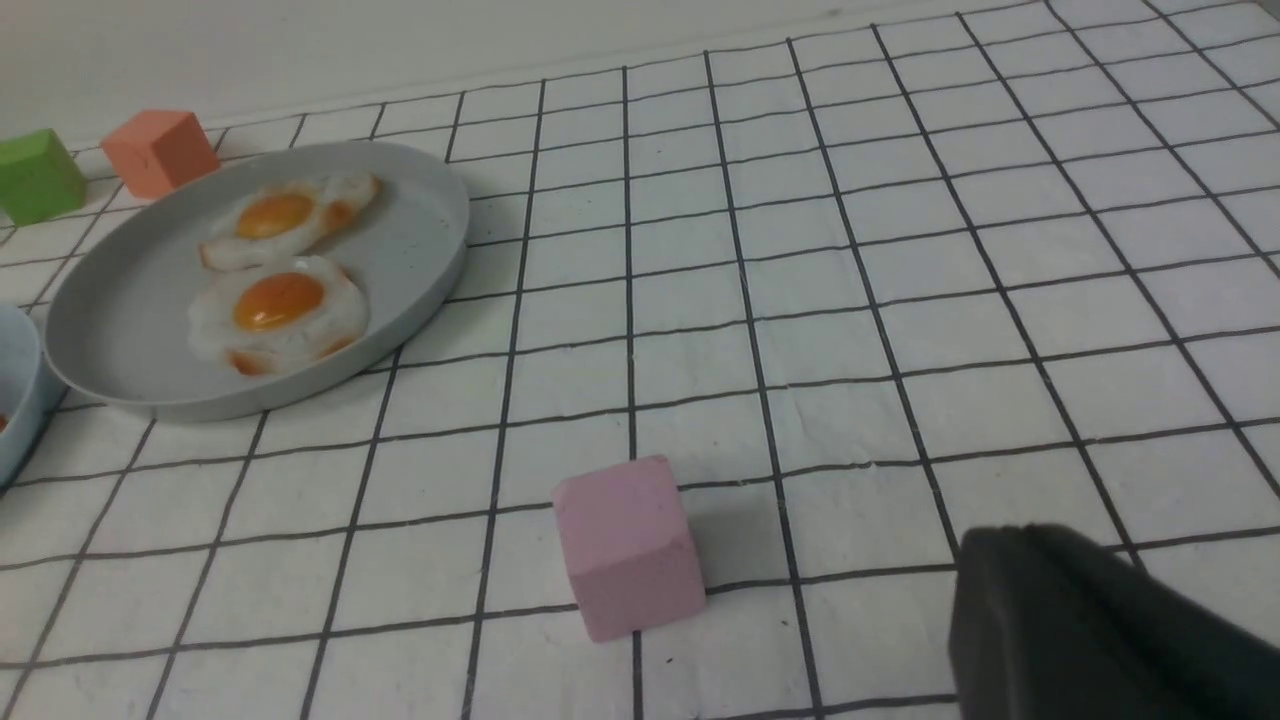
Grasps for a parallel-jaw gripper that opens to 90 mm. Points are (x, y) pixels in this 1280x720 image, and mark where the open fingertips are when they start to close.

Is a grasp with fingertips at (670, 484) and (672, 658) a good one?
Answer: Yes

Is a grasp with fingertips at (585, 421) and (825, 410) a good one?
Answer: No

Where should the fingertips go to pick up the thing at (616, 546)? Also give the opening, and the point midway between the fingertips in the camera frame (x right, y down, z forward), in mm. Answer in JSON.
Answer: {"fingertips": [[538, 593], [727, 543]], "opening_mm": 58, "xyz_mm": [-8, 57, 269]}

